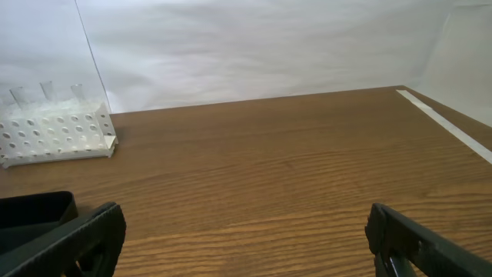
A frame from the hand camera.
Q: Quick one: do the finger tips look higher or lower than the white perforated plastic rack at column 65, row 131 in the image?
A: Lower
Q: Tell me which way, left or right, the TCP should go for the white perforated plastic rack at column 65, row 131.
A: Left
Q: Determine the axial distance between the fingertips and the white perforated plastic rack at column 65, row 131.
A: 0.267m
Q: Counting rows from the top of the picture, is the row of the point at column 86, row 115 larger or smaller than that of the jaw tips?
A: Smaller
